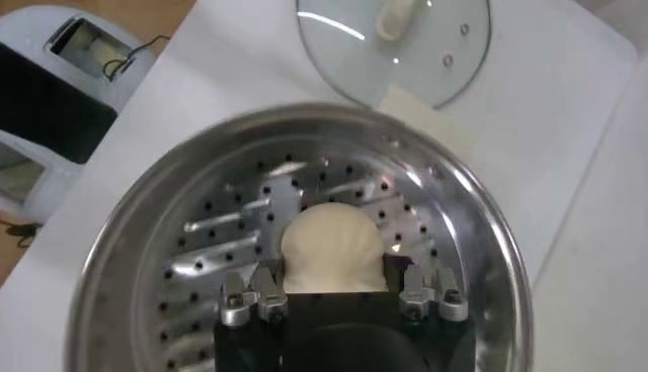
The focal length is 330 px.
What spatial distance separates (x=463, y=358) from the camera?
12.8 cm

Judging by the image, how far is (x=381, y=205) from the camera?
300 mm

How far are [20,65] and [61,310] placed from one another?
593 millimetres

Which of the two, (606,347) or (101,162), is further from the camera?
(606,347)

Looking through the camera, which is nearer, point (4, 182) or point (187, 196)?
point (187, 196)

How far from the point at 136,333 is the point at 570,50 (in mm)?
674

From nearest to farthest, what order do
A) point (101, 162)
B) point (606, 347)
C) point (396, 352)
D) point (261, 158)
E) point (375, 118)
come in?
point (396, 352) → point (375, 118) → point (261, 158) → point (101, 162) → point (606, 347)

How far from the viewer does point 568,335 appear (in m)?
0.464

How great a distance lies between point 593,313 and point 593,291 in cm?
3.1

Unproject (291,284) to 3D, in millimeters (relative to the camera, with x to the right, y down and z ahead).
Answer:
(-24, 63, 229)

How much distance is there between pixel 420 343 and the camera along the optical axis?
0.130 meters

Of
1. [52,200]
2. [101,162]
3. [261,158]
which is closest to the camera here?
[261,158]

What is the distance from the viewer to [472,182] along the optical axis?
9.73 inches

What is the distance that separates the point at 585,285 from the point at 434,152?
15.98 inches

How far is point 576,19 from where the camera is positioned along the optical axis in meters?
0.520

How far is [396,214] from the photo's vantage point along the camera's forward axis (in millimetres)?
300

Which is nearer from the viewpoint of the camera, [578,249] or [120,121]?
[120,121]

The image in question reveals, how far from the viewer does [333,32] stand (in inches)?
17.90

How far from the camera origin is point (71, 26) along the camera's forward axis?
91.3 cm

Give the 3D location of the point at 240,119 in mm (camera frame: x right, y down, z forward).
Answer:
(-62, -52, 241)

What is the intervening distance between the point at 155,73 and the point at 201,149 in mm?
242

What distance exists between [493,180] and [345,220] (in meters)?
0.334

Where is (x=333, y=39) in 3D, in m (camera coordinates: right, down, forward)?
(0.010, -0.208, 0.454)
